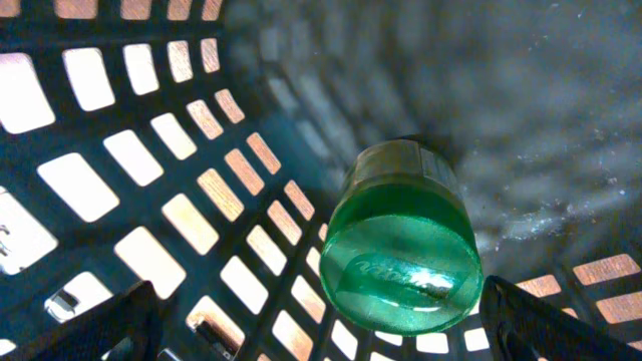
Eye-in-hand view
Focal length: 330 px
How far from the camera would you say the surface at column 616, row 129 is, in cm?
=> roughly 16.6 centimetres
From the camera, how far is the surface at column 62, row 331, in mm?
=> roughly 67 millimetres
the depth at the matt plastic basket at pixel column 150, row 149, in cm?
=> roughly 12.6 centimetres
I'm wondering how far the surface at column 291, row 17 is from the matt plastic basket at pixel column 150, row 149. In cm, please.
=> roughly 10.2 centimetres
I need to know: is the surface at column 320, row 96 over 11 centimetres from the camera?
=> yes
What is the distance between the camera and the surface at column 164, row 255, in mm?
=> roughly 116 millimetres
